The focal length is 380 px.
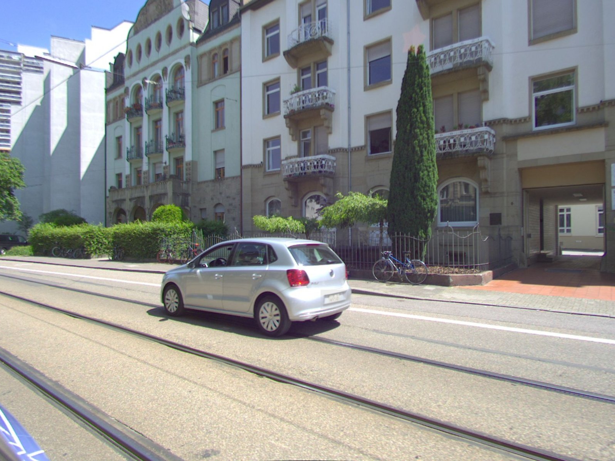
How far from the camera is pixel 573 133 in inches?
542

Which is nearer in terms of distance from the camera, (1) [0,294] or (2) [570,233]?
(1) [0,294]

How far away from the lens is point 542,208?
20497mm

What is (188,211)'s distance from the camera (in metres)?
27.9

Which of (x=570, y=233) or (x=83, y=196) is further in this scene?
(x=83, y=196)

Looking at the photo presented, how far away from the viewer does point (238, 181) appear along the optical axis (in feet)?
83.4

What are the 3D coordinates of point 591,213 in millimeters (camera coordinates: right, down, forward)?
(24325, -1397, 32757)

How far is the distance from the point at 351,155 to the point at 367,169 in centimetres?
123

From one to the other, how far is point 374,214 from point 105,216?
32805mm

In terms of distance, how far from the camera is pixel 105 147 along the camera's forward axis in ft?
141

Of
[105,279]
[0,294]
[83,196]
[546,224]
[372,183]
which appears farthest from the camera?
[83,196]

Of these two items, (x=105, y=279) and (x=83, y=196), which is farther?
(x=83, y=196)

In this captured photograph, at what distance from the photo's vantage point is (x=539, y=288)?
10.2m

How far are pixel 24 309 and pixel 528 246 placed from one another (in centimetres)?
1709

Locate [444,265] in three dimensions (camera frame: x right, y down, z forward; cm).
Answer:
(391, 97, 1092)

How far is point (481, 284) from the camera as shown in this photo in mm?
10833

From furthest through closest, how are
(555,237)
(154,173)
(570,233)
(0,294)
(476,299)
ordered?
1. (570,233)
2. (154,173)
3. (555,237)
4. (0,294)
5. (476,299)

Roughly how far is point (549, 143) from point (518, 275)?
5.14m

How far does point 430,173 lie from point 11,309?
1125cm

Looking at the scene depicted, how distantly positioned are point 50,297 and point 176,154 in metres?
21.1

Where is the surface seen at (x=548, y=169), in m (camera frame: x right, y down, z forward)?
(9.46, -2.33, 15.00)

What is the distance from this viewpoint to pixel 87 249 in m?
25.5

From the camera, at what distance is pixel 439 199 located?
12.3 metres
